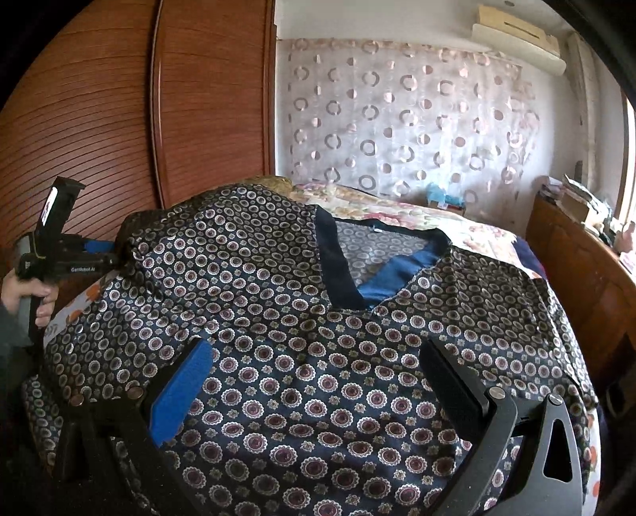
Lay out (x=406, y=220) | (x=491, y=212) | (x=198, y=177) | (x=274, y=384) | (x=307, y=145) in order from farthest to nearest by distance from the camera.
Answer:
(x=307, y=145) > (x=491, y=212) > (x=406, y=220) > (x=198, y=177) > (x=274, y=384)

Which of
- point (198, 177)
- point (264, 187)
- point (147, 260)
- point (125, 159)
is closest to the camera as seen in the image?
point (147, 260)

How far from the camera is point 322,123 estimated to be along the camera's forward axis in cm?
194.3

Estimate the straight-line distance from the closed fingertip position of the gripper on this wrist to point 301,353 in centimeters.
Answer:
10.4

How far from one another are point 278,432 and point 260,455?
0.079 ft

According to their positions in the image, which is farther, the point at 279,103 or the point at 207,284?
the point at 279,103

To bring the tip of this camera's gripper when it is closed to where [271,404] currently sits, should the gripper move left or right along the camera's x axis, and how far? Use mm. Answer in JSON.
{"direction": "left", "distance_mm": 38}

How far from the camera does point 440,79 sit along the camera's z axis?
4.387 feet

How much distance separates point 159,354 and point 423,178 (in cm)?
215.0

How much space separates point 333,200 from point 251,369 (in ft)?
4.102

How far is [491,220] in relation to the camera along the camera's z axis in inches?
68.44

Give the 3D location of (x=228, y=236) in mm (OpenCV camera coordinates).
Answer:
(-137, -56, 369)

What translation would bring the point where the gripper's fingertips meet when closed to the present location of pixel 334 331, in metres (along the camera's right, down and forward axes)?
(0.017, 0.024, 0.120)

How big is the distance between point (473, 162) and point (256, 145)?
1.664 metres

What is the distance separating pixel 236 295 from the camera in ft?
0.958

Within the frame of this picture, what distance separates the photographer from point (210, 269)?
321 millimetres

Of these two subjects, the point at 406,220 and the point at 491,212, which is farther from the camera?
the point at 491,212

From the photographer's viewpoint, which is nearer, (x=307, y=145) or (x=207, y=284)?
(x=207, y=284)

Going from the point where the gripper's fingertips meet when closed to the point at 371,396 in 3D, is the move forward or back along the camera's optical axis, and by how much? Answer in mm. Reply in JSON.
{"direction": "forward", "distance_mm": 55}

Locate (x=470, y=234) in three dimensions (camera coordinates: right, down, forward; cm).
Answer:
(79.1, -19.8, 109.7)

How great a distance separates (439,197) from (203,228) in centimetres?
189.2

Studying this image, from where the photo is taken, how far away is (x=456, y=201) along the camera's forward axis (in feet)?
5.647

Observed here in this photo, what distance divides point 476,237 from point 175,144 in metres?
1.430

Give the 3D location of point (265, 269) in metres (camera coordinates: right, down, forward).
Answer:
(-0.070, -0.005, 0.337)

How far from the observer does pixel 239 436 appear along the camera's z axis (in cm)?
15.1

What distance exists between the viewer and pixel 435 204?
1735 millimetres

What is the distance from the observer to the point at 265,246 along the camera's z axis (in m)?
0.377
